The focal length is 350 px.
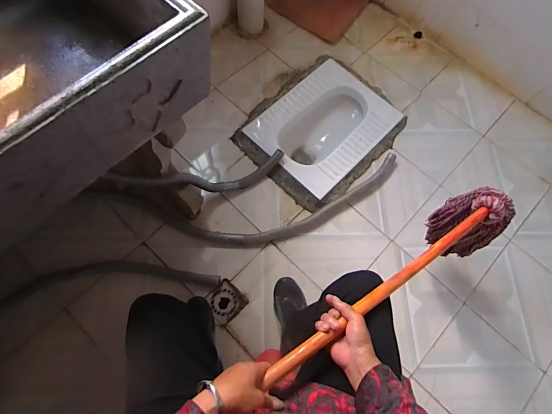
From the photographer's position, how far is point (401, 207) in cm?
128.8

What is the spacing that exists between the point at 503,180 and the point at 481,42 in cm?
56.9

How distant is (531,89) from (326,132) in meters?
0.836

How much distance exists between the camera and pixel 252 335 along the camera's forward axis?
3.633ft

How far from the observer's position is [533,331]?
1145 mm

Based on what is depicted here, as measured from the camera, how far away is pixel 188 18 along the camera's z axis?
54.6 centimetres

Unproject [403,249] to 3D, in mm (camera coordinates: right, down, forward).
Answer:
(444, 149, 1220)

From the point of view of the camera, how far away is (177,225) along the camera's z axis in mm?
1195

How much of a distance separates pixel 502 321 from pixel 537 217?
16.59 inches

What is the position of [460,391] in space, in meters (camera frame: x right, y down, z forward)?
(0.567, 0.567, 1.081)

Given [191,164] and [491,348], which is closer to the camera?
[491,348]

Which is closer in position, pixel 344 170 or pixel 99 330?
pixel 99 330

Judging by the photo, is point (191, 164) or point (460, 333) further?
point (191, 164)

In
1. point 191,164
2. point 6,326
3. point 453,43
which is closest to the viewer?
point 6,326

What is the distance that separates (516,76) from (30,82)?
5.433 ft

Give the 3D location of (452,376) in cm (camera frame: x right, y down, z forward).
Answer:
(54.8, 52.7, 109.1)

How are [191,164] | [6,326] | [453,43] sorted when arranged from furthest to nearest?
[453,43] > [191,164] > [6,326]

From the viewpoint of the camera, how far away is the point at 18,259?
3.443 feet

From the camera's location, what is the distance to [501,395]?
108.2 cm

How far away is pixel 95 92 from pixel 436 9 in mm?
1484

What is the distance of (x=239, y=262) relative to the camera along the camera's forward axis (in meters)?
1.177

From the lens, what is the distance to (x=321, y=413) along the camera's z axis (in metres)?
0.529

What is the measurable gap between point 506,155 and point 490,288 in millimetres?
548
